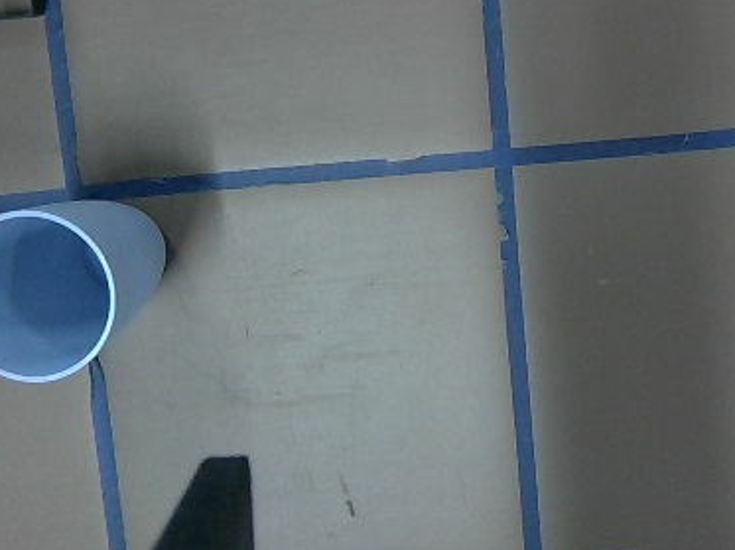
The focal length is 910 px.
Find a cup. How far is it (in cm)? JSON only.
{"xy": [46, 280], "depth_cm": 49.2}
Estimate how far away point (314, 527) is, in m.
0.53
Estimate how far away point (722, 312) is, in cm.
50.8
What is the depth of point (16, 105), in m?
0.51
